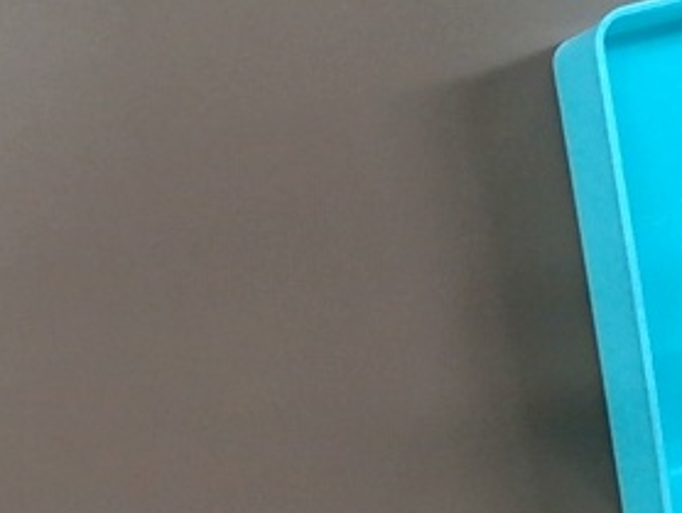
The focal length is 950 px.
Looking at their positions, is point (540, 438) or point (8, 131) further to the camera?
point (540, 438)

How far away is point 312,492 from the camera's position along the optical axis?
0.578 meters

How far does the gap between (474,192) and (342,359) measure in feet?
0.404

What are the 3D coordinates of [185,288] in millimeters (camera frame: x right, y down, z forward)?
(-92, 19, 553)

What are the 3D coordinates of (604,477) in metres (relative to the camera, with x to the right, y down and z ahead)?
(0.159, 0.135, 0.595)

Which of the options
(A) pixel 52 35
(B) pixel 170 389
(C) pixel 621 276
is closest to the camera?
(C) pixel 621 276

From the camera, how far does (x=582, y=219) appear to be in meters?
0.554

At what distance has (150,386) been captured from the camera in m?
0.559

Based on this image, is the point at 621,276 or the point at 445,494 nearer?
the point at 621,276

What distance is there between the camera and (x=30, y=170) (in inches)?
21.05

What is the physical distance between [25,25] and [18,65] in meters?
0.022

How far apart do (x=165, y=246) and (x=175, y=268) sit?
0.014 m

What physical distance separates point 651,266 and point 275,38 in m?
0.255

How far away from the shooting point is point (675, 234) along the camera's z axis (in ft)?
1.904

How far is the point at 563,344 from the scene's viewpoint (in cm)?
58.1

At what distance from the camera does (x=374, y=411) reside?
575mm

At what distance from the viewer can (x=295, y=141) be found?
548 mm
